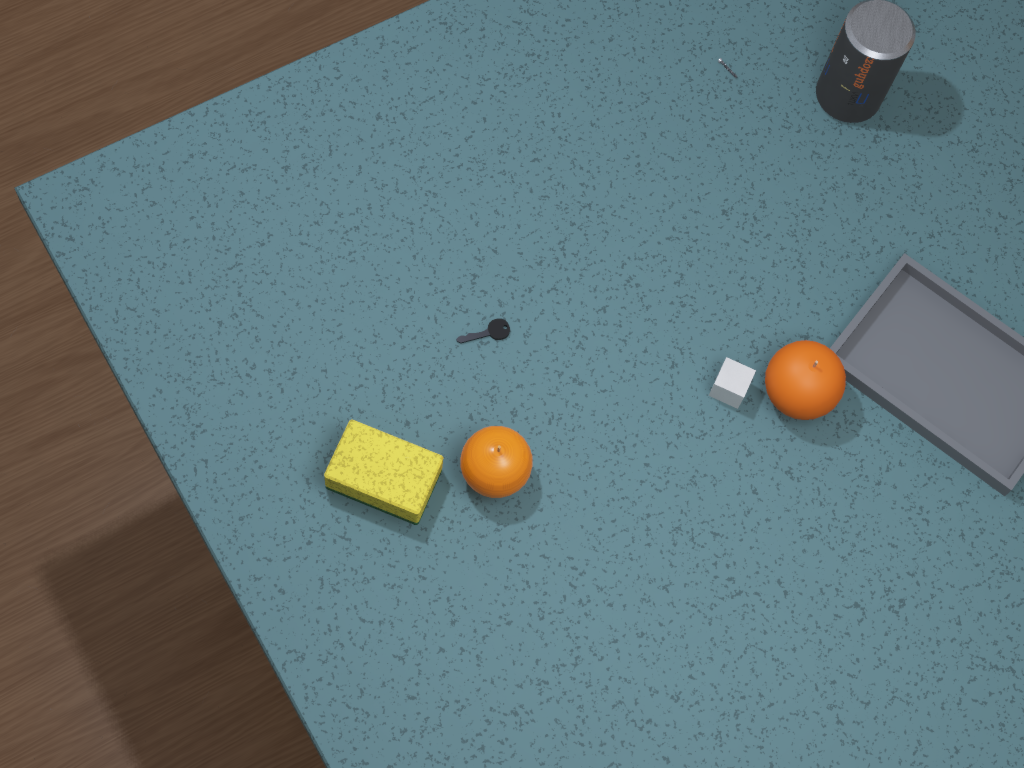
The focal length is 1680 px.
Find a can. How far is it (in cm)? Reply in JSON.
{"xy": [865, 60], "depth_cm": 154.9}
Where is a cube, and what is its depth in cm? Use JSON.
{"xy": [732, 383], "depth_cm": 150.9}
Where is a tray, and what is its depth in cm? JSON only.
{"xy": [941, 370], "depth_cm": 155.8}
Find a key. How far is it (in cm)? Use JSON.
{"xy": [491, 331], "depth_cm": 153.9}
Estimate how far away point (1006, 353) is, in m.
1.569
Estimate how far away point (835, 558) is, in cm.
148.6
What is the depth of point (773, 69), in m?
1.669
